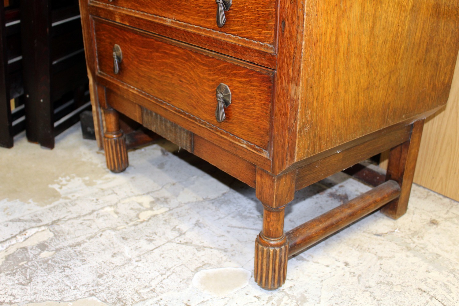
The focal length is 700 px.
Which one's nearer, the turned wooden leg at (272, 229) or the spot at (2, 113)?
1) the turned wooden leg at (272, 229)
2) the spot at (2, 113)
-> 1
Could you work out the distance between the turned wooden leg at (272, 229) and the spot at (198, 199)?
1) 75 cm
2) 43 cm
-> 2
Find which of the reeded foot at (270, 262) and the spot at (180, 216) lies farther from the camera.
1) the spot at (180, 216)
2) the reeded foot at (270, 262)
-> 1
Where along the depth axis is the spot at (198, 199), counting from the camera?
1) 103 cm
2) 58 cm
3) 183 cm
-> 3
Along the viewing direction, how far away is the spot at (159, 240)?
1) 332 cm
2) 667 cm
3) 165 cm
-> 3
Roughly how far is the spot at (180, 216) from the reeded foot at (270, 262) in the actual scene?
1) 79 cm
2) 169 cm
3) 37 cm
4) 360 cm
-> 3
